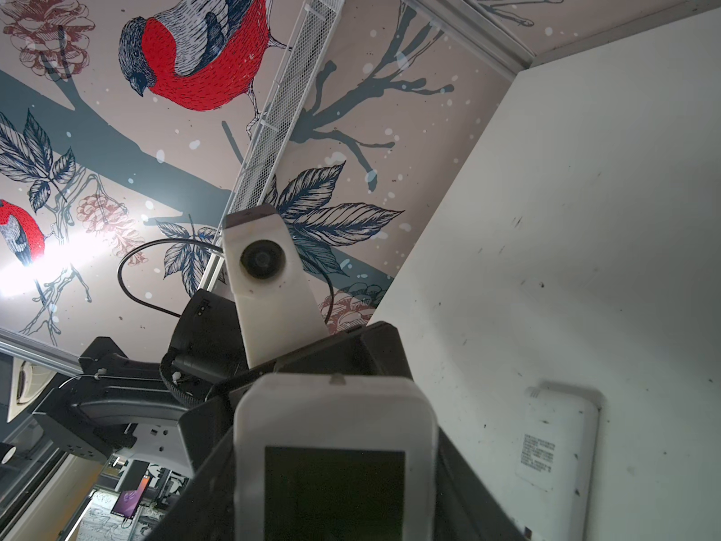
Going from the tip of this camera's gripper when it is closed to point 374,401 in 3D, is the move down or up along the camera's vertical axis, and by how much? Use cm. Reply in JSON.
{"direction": "up", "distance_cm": 1.8}

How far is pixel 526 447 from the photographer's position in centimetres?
25.6

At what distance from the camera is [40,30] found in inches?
19.38

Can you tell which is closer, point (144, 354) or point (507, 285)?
point (507, 285)

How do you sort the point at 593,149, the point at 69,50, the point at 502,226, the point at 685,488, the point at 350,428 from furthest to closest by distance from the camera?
the point at 69,50, the point at 502,226, the point at 593,149, the point at 685,488, the point at 350,428

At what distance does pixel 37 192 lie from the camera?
1.927ft

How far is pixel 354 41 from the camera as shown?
55.4cm

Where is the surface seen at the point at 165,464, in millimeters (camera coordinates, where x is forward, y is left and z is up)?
(381, 257, -238)

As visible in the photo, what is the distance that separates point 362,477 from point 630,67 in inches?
18.08

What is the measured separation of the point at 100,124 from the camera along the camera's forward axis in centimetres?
55.6

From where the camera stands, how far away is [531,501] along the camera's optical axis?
236 millimetres

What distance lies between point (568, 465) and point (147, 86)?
30.84 inches

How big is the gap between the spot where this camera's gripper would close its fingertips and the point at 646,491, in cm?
22.1

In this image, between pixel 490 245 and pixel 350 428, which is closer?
pixel 350 428

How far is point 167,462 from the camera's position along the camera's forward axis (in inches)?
14.99

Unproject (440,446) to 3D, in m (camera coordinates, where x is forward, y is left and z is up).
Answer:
(0.084, -0.021, -0.044)

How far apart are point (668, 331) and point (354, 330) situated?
213 millimetres

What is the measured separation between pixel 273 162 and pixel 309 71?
0.532 feet

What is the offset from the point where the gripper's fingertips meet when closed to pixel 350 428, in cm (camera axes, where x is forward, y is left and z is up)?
(-1.6, -0.6, 1.1)

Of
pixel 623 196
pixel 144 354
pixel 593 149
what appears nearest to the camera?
pixel 623 196

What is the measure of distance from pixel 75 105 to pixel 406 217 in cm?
69.6

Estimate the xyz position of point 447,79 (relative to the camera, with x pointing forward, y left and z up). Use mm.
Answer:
(593, -165, 344)

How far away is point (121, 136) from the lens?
0.568 m

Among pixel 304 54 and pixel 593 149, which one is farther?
pixel 304 54

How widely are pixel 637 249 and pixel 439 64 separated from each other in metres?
0.480

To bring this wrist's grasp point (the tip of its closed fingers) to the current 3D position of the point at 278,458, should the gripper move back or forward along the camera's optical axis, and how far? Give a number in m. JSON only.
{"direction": "back", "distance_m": 0.018}

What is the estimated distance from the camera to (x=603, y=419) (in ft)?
0.768
